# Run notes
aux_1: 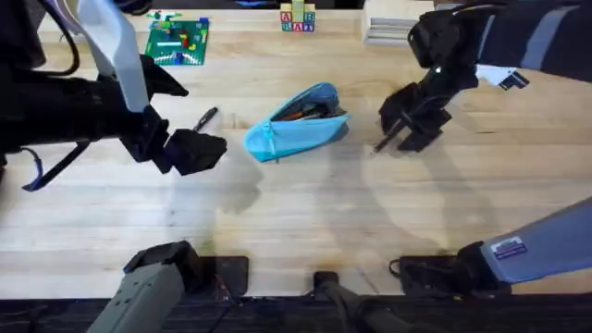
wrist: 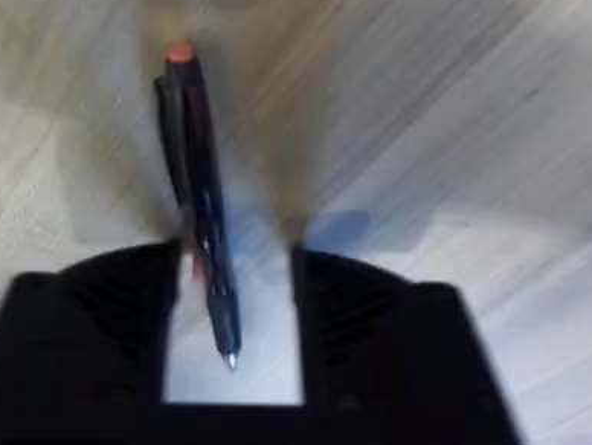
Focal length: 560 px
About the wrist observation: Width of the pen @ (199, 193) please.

15 mm.

